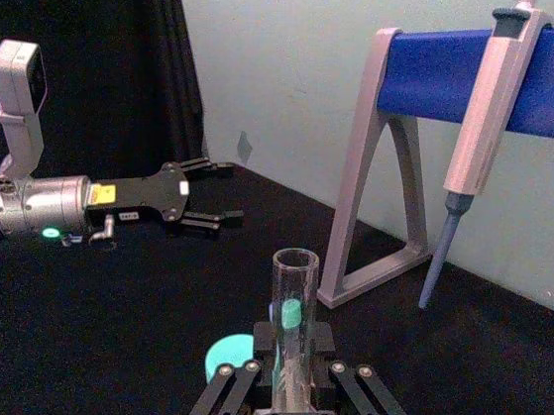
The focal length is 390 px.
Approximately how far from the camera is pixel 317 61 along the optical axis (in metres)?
0.603

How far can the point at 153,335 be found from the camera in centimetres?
39.7

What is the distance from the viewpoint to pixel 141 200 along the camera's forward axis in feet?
1.255

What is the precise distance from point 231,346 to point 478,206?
35.2 centimetres

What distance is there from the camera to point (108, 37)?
876mm

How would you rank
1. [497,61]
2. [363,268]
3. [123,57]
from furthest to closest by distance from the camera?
1. [123,57]
2. [363,268]
3. [497,61]

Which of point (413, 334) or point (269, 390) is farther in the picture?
point (413, 334)

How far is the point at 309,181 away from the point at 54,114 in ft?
1.949

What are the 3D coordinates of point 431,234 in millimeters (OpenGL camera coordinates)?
(200, -35, -505)

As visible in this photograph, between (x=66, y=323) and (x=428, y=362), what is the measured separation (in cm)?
37.4

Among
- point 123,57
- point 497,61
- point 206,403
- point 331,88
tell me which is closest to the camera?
point 206,403

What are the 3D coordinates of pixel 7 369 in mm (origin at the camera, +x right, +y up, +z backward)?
(-256, -155, -365)

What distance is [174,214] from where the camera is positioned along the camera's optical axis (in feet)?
1.229

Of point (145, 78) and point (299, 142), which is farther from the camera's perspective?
point (145, 78)

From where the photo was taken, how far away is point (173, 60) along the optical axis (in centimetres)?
93.3

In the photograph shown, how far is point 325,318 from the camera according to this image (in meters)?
0.409

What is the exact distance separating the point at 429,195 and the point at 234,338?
36.3 centimetres

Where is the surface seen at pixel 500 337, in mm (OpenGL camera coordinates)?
(212, -123, -367)

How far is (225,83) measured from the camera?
86.1cm

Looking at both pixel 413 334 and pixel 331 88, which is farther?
pixel 331 88

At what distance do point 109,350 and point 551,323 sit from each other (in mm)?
435

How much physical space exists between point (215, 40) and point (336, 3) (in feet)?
1.251

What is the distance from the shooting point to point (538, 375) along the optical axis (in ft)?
1.064
